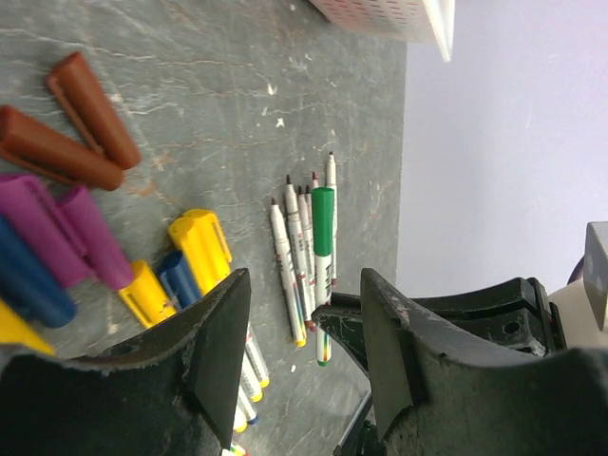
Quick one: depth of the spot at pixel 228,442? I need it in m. 0.107 m.
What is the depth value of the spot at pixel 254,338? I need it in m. 0.245 m.
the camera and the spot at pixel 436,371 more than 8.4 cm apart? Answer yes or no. No.
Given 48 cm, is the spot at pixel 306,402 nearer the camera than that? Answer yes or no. Yes.
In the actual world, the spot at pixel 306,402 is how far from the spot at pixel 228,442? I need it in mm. 263 mm.
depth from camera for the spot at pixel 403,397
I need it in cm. 8.1 cm.
